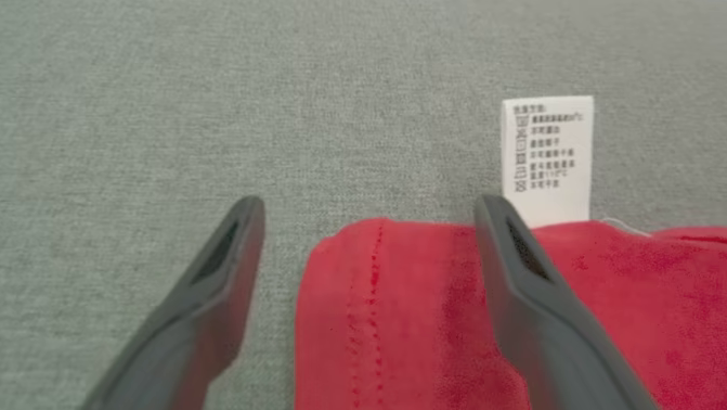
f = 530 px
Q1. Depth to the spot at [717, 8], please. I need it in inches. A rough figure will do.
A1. About 12 in.

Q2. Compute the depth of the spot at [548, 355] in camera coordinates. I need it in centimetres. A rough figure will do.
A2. About 7 cm.

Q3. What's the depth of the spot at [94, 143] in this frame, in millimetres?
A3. Depth: 162 mm.

